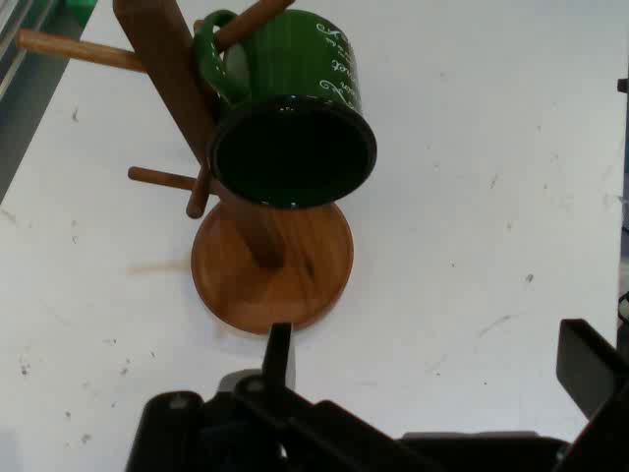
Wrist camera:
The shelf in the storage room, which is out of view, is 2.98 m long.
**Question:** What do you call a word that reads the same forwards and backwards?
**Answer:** A palindrome

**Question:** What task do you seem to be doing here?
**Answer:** Hanging a mug on a rack or taking it off

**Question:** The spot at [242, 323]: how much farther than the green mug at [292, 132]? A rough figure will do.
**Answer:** 19 cm.

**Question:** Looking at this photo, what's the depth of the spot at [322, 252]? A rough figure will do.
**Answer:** 54 cm.

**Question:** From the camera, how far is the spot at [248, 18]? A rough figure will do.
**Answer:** 27 cm.

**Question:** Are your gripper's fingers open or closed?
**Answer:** My gripper's fingers are open, with a wide gap between them.

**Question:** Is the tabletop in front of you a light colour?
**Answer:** Yes, the tabletop is white with some small marks on it.

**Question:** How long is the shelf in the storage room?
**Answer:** 2.98 m

